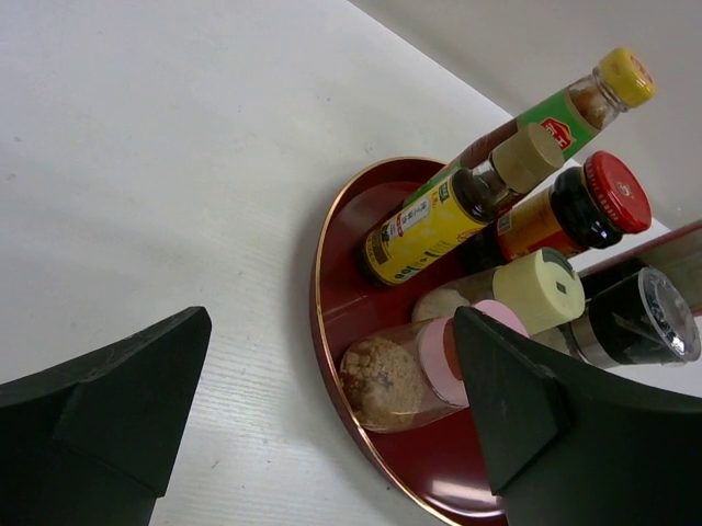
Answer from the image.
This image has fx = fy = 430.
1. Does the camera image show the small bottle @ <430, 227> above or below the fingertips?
Above.
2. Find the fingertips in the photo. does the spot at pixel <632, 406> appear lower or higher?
Lower.
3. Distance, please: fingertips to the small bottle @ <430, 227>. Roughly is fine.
13 centimeters.
